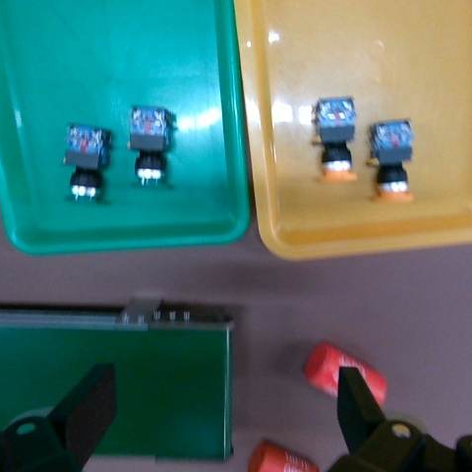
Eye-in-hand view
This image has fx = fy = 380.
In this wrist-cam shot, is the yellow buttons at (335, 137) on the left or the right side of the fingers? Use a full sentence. The yellow buttons at (335, 137) lies to the gripper's right.
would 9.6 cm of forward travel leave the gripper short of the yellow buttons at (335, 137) Yep.
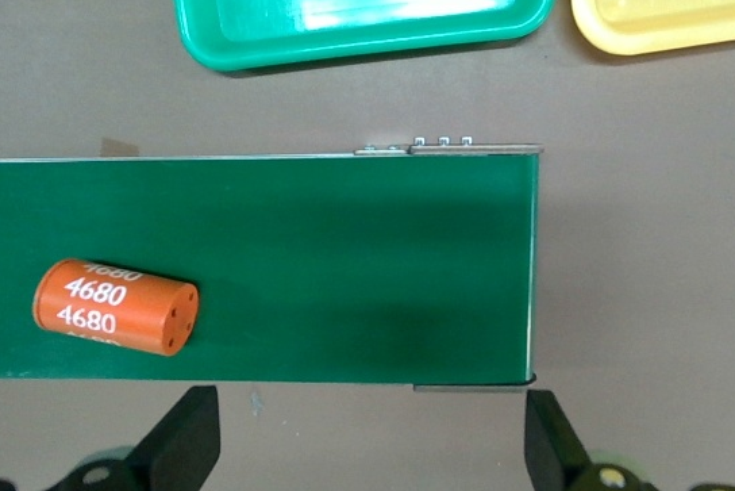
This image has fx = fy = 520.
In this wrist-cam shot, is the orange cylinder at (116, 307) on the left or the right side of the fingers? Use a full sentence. The orange cylinder at (116, 307) lies to the gripper's left.
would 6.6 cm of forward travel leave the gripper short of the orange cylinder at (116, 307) Yep.
